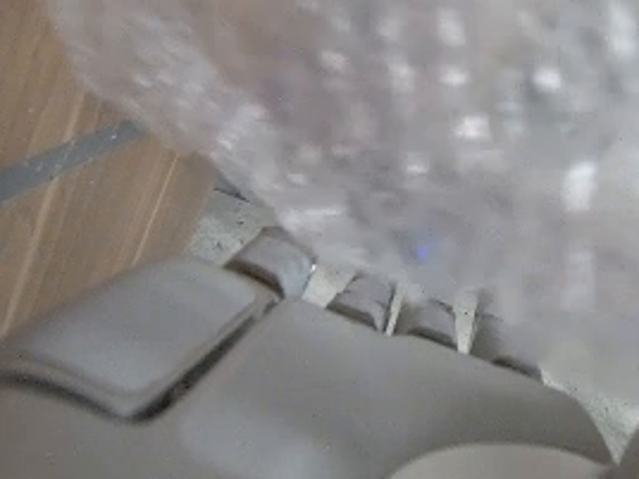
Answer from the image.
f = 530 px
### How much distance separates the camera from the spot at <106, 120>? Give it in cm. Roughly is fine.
about 32 centimetres

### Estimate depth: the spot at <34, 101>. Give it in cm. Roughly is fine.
about 26 centimetres

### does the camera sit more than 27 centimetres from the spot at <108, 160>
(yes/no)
yes

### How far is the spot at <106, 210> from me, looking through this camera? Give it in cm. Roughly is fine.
about 39 centimetres

